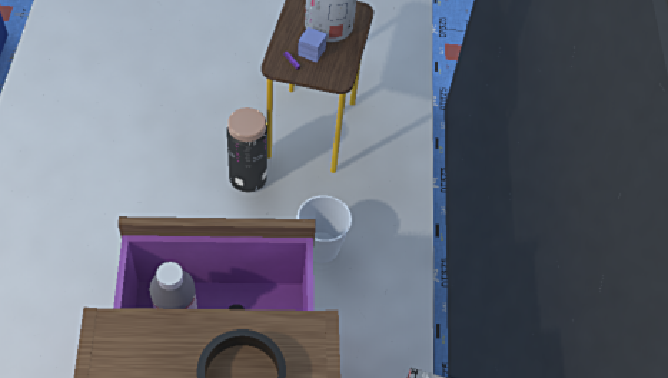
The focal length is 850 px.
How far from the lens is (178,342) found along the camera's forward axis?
35.45 inches

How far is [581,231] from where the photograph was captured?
1214 mm

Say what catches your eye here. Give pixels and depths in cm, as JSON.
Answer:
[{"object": "jar", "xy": [248, 149], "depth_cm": 129.1}, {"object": "cup", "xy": [326, 225], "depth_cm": 133.9}]

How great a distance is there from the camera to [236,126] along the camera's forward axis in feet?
4.19

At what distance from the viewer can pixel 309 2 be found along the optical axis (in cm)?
124.9

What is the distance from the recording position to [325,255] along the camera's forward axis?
4.259 ft

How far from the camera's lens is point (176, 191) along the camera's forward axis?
138.2 centimetres

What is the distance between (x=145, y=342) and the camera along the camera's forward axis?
897 mm

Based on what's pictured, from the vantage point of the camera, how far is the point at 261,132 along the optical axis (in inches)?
50.28
